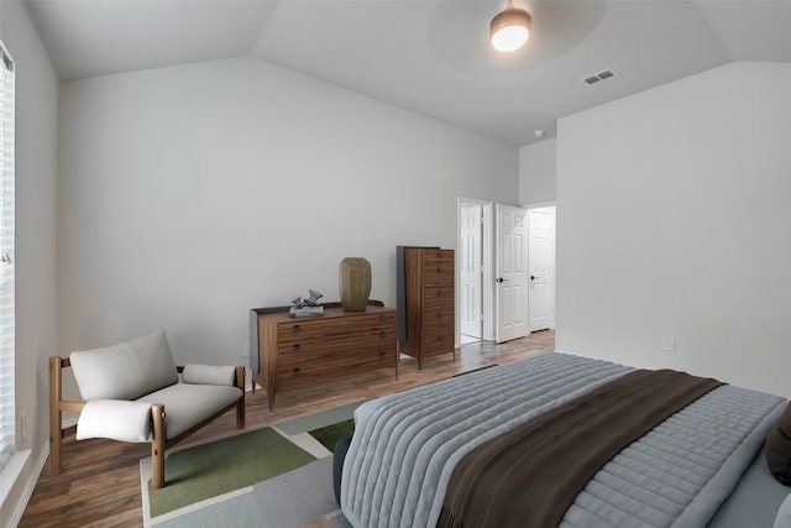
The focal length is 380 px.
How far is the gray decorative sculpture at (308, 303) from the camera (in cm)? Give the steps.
Edges: (288, 309), (323, 309)
True size ≈ 31.3 cm
Size in the image = 323 - 288 = 35 px
Depth = focal length · true size / size in the image = 380 · 31.3 / 35 = 339.8 cm
